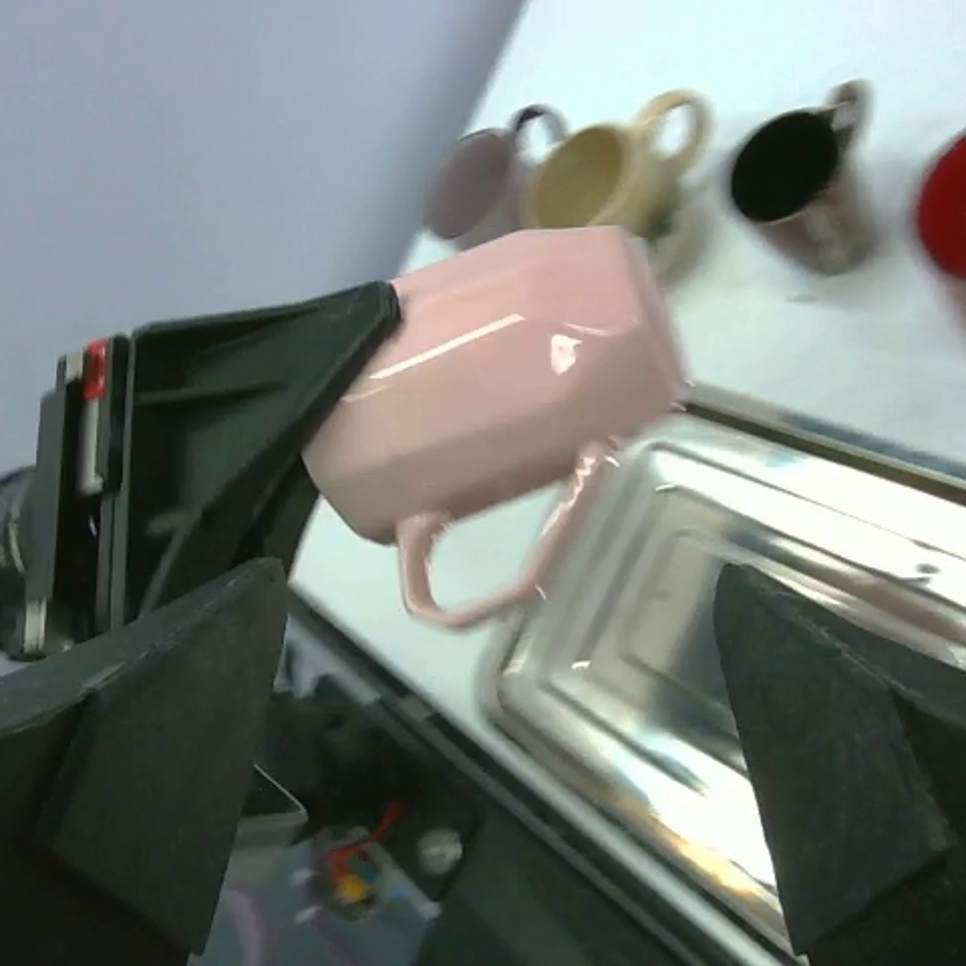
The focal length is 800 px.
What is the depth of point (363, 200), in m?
0.747
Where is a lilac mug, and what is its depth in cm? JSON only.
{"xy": [481, 180], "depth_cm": 62.0}
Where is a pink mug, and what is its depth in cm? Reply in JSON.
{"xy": [530, 357], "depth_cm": 21.9}
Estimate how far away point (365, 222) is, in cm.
75.6
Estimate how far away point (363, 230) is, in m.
0.759
